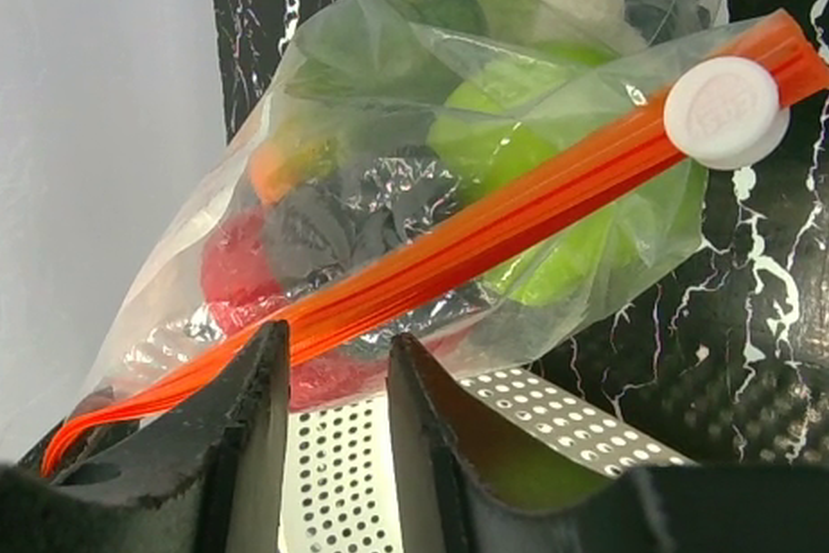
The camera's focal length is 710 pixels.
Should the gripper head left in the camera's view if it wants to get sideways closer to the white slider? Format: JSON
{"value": "no"}
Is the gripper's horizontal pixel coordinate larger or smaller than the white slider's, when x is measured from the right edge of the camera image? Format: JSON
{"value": "larger"}
